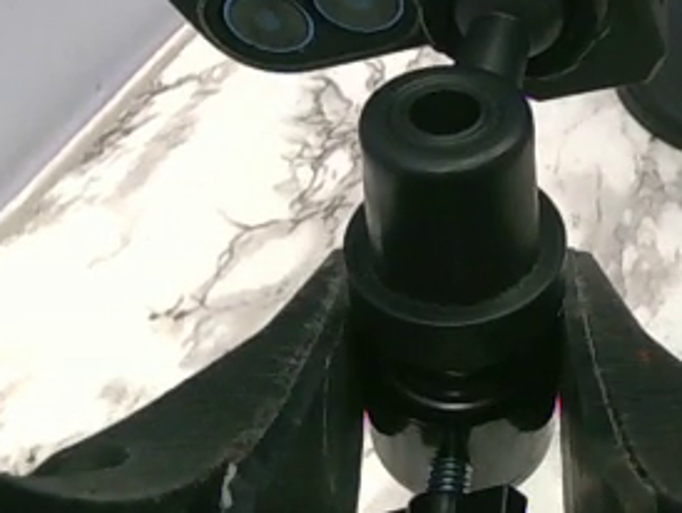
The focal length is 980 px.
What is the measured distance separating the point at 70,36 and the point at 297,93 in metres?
0.104

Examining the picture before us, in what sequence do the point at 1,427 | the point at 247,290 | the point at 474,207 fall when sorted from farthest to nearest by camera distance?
the point at 247,290 → the point at 1,427 → the point at 474,207

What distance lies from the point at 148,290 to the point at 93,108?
113mm

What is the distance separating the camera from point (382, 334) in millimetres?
115

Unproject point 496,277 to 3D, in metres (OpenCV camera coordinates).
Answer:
(0.018, 0.002, 0.110)

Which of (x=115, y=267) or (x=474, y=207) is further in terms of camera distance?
(x=115, y=267)

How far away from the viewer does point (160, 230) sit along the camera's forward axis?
43.1 centimetres

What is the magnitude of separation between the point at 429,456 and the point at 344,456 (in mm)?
20

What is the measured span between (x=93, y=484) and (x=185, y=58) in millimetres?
445

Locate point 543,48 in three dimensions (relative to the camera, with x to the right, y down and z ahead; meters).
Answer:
(0.026, -0.027, 0.121)

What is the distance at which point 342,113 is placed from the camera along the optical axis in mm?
465

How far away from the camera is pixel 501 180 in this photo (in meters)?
0.102

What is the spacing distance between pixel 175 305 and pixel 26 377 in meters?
0.059

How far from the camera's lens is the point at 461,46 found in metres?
0.116

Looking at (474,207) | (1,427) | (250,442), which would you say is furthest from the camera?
(1,427)

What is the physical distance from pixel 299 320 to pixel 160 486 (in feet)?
0.161

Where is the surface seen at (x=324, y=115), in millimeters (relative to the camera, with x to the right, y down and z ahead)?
(-7, -67, 465)

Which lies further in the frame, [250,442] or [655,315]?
[655,315]

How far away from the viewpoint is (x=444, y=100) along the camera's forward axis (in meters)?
0.106

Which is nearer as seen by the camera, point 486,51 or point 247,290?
point 486,51

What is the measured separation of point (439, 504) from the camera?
11.9 cm

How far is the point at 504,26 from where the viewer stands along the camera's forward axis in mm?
114

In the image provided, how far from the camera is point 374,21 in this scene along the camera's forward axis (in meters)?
0.153
